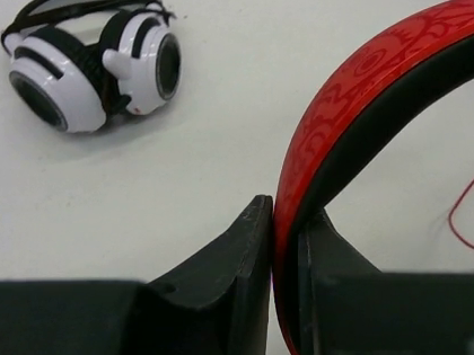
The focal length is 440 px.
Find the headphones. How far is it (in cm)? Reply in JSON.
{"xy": [76, 83], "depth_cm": 36.7}
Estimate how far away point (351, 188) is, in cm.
45.3
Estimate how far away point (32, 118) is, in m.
0.433
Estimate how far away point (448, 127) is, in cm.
52.1
